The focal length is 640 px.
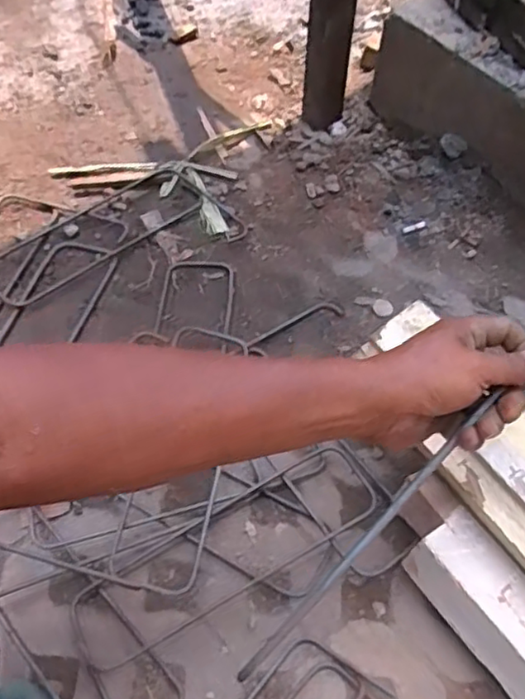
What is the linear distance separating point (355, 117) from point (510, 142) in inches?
11.56

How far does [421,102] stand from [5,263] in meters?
0.702

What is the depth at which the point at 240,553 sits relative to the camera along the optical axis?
0.723 metres

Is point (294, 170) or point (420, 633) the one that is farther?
point (294, 170)

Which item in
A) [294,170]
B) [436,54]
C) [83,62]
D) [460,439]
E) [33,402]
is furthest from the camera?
[83,62]

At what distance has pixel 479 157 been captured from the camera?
3.335 ft

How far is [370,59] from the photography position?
1178 mm

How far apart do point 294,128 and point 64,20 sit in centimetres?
56.7

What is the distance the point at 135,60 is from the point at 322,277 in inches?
24.96

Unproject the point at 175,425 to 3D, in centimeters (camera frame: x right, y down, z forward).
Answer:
(-4.8, 4.3, 36.0)

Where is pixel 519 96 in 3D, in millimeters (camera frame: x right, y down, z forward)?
(371, -364, 910)

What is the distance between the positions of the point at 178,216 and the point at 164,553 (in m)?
0.536

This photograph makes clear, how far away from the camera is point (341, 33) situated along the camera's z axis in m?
1.010

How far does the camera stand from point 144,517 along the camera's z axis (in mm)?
726

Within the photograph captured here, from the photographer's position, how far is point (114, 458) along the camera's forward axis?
0.350 m

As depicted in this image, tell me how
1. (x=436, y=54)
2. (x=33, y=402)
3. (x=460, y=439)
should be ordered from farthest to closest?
(x=436, y=54), (x=460, y=439), (x=33, y=402)

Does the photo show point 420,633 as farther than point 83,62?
No

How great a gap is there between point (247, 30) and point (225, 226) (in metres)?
0.526

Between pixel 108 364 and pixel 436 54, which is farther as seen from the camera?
pixel 436 54

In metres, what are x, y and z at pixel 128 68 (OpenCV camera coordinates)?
(-0.250, -0.530, 1.245)

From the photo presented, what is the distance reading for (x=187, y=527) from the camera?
2.376 feet

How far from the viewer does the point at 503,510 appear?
63.0 centimetres

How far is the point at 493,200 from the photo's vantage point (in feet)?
3.316
